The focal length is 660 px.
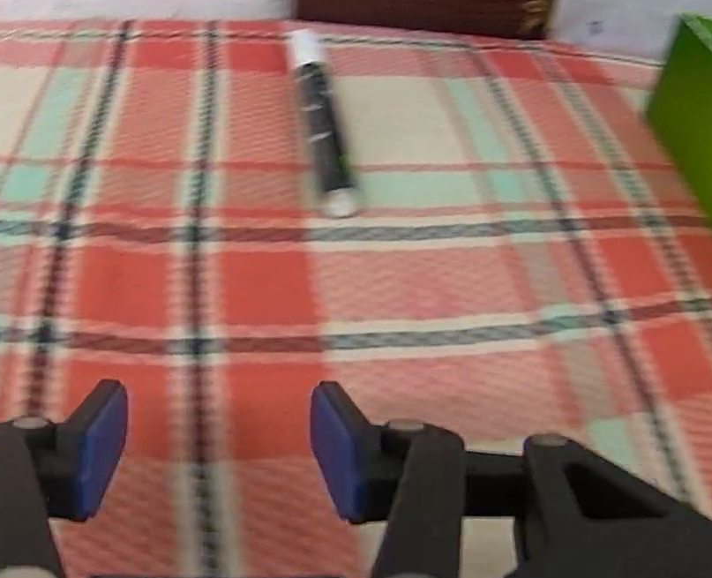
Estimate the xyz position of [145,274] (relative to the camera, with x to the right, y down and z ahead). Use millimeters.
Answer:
(-70, -4, 212)

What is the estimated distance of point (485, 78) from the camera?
0.34 m

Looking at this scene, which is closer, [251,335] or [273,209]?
[251,335]

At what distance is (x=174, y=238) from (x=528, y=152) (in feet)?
0.55

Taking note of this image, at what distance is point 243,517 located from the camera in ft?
0.54

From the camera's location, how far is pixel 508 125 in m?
0.31

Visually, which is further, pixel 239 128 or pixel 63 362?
pixel 239 128

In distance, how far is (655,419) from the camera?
0.21 metres

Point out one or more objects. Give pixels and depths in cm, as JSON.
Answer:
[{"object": "white cap", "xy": [305, 50], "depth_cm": 30.7}, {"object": "plaid tablecloth", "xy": [56, 220], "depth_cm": 22.1}]

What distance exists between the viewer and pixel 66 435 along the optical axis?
0.10 metres

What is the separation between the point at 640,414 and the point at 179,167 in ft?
0.64

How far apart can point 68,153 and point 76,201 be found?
3.2 centimetres

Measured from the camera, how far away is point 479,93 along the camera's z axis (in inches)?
12.94

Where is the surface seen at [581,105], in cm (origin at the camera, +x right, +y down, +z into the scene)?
(12.8, -9.7, 33.8)

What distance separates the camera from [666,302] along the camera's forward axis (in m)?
0.24

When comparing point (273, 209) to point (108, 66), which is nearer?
point (273, 209)

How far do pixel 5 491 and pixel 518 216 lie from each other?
0.742ft

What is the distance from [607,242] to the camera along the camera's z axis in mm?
263
